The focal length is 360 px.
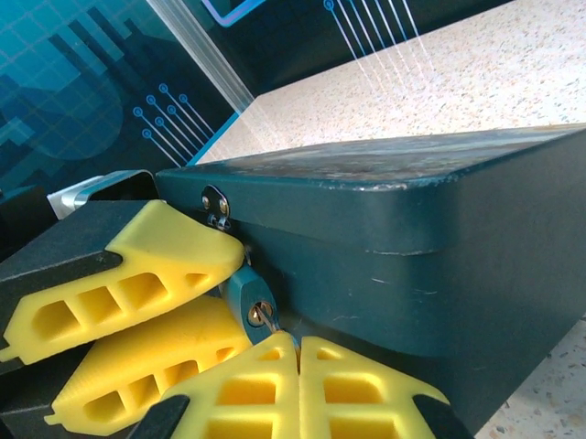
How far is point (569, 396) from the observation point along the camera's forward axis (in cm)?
13.6

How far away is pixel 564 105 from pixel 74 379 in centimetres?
30.8

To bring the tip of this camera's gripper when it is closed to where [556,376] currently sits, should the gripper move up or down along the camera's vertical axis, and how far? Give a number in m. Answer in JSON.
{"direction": "down", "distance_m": 0.027}

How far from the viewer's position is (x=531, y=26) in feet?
1.085

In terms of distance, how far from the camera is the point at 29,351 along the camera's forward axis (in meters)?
0.091

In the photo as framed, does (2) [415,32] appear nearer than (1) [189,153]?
Yes

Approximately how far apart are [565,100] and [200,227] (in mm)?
264

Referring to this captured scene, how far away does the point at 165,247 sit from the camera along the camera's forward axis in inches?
3.97

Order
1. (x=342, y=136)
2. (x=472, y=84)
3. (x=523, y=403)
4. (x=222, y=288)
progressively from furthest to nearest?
(x=342, y=136), (x=472, y=84), (x=523, y=403), (x=222, y=288)

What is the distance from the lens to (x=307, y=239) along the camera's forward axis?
97 mm

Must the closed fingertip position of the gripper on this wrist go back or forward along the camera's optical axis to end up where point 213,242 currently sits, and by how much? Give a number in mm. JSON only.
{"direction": "forward", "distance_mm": 19}

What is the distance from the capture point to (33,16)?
1.908ft

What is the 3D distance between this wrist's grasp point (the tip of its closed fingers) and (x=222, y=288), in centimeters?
3.4

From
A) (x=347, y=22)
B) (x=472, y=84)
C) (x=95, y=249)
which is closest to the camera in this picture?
(x=95, y=249)

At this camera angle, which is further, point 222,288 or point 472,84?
point 472,84

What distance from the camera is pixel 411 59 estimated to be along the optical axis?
17.15 inches

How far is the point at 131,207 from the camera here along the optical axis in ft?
0.389

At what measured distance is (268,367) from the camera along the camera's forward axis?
0.074m

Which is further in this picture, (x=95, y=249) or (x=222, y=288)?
(x=222, y=288)

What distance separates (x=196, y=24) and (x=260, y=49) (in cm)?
15.4

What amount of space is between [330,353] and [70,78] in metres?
0.727

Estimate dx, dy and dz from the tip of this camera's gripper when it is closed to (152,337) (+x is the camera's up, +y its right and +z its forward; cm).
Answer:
(0.0, -4.4, 1.5)

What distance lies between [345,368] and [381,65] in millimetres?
485

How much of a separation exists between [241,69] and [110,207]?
716 millimetres

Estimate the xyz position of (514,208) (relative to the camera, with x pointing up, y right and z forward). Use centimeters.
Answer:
(0.4, 5.6, 9.0)

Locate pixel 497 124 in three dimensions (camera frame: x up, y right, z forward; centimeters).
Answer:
(7.3, 15.2, 26.5)

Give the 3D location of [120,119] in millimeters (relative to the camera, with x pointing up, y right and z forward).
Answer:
(197, -329, 673)
